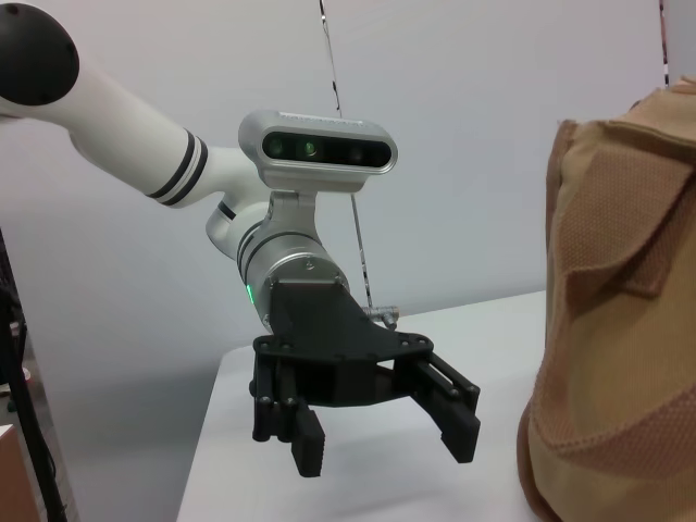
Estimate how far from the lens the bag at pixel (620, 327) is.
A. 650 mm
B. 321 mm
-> B
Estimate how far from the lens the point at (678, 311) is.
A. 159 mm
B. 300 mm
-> B
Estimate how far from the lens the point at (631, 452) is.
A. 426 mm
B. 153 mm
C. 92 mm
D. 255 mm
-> D
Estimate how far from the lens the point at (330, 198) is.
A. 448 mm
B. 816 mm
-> B
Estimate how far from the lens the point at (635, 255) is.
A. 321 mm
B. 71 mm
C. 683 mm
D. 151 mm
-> A
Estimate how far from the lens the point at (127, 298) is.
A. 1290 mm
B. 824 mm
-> B
